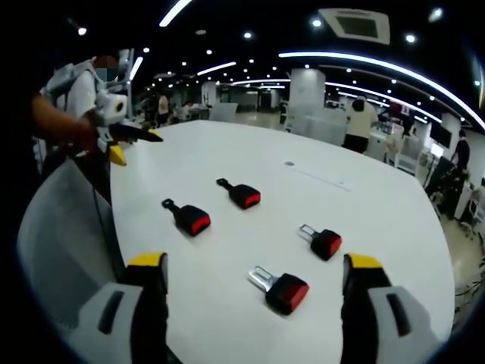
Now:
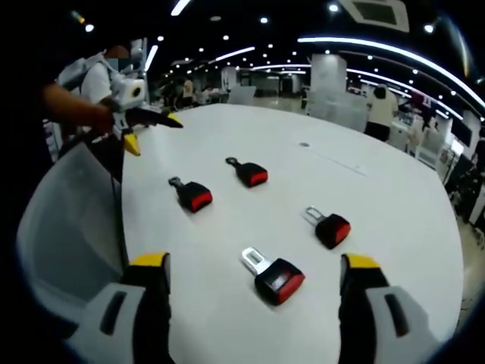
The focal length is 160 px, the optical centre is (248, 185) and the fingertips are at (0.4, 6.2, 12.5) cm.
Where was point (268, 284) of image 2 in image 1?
[278, 296]
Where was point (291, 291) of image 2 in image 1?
[299, 301]
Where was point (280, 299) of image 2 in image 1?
[291, 309]
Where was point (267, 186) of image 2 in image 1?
[260, 207]
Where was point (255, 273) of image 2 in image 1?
[264, 289]
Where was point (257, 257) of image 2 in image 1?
[263, 274]
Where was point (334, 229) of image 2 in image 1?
[328, 243]
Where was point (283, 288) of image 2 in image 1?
[293, 298]
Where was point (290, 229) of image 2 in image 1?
[288, 246]
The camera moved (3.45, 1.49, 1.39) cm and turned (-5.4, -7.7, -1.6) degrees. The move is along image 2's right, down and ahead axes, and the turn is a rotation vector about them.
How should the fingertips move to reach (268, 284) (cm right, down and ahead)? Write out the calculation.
Same point in image 1: (278, 296)
Lens distortion: too large to triangulate
Depth by eye ≈ 15.2 cm
Right of the camera ≈ 2.1 cm
Down from the camera ≈ 10.8 cm
From the fingertips = (right, down, depth) − fingertips = (2.1, 10.8, 15.2) − (0.4, 6.2, 12.5) = (1.7, 4.6, 2.7) cm
Is that point where the fingertips would close? no
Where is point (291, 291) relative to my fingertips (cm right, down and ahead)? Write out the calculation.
Same point in image 1: (299, 301)
Lens distortion: too large to triangulate
Depth by eye ≈ 14.8 cm
Right of the camera ≈ 4.8 cm
Down from the camera ≈ 12.0 cm
From the fingertips = (right, down, depth) − fingertips = (4.8, 12.0, 14.8) − (0.4, 6.2, 12.5) = (4.4, 5.8, 2.3) cm
Is that point where the fingertips would close? no
